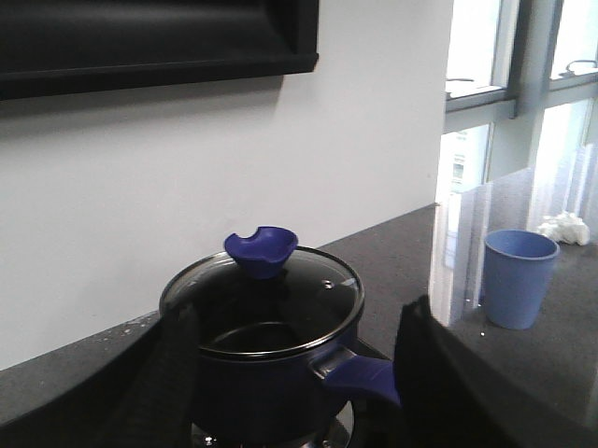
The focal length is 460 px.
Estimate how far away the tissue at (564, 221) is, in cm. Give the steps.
Real size ≈ 4.9 cm
Edges: (562, 241), (566, 211)
Size in pixels = √((566 − 562)² + (241 − 211)²) = 30 px
Distance = focal length × real size / size in pixels = 460 × 4.9 / 30 = 75.1 cm
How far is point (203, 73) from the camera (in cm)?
52.3
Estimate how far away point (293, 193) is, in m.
0.730
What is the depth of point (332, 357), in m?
0.326
